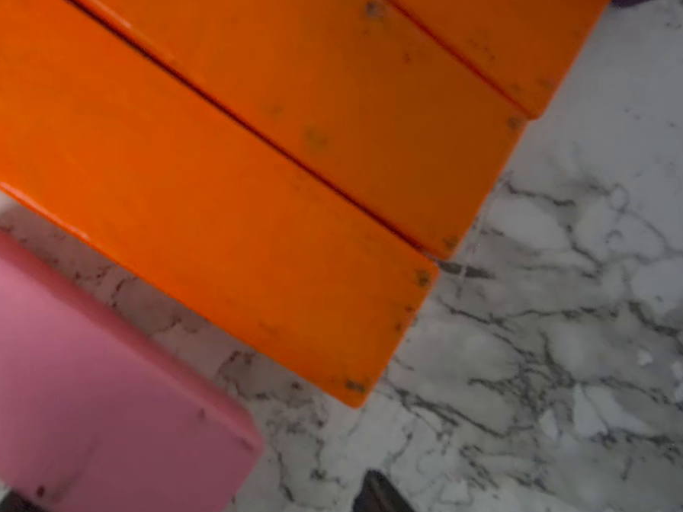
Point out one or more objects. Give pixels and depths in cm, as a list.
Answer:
- pink bar (59, 398): 7.3 cm

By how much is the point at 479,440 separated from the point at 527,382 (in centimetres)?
1.6

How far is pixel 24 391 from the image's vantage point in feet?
0.233

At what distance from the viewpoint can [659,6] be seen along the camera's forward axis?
13.0 centimetres

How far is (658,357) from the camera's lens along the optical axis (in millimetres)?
142

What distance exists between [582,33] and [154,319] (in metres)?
0.092

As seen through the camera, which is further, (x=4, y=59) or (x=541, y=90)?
(x=541, y=90)

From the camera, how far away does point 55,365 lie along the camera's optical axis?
0.238ft

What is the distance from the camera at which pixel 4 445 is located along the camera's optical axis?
0.071 metres

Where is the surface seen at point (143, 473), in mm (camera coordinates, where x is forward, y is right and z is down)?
(80, -32, 33)

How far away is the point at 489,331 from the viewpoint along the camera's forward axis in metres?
0.123

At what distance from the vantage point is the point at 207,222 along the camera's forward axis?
81 mm

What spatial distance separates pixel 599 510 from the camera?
0.462 ft

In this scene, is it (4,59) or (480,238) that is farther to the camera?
(480,238)

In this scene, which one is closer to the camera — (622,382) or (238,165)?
(238,165)

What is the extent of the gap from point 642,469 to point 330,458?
0.077 m

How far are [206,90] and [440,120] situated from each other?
0.042 m

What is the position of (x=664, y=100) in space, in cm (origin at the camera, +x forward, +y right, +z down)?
(13.3, 6.8, -3.3)
